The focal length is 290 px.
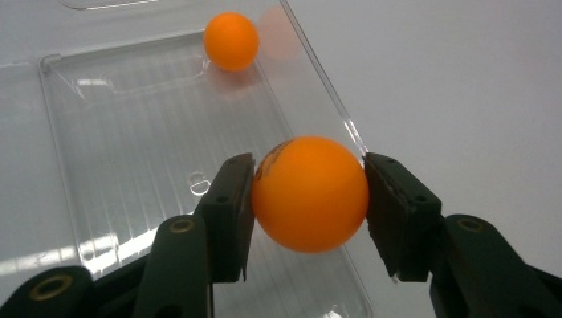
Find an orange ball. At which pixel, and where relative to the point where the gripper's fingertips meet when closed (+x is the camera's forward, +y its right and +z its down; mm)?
(308, 194), offset (-32, -2, 2)

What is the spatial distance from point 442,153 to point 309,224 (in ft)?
0.681

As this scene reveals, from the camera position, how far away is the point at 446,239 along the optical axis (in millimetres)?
68

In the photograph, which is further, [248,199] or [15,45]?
[15,45]

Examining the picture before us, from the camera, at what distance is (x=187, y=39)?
23.1cm

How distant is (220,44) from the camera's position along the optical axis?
196mm

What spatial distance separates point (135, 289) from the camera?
2.55 inches

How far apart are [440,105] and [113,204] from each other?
10.82 inches

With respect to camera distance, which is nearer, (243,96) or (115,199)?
(115,199)

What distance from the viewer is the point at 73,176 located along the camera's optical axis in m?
0.181

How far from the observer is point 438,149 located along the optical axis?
24.4cm

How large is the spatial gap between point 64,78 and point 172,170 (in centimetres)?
10.3

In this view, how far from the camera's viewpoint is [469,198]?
0.765 ft

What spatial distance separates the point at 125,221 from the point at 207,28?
139mm

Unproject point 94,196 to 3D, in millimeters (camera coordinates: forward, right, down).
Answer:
(179, -117, 24)

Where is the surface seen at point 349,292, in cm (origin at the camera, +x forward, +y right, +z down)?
(18.9, 4.5, 8.8)

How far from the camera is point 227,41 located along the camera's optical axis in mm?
195

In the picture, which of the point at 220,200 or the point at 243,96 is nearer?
the point at 220,200

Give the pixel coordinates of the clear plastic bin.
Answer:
(100, 164)
